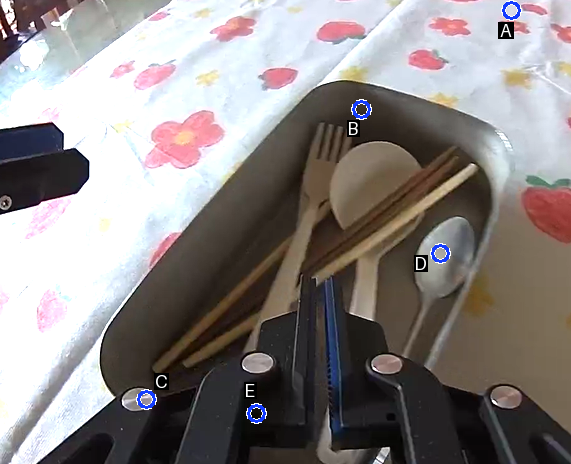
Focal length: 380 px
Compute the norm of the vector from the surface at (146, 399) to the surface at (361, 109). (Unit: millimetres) Around 196 millimeters, point to point.
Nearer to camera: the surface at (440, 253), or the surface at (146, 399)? Going with the surface at (146, 399).
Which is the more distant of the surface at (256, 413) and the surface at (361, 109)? The surface at (361, 109) is the more distant one.
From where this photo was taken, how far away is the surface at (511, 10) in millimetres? About 336 millimeters.
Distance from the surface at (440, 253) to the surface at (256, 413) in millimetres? I'd say 141 millimeters.
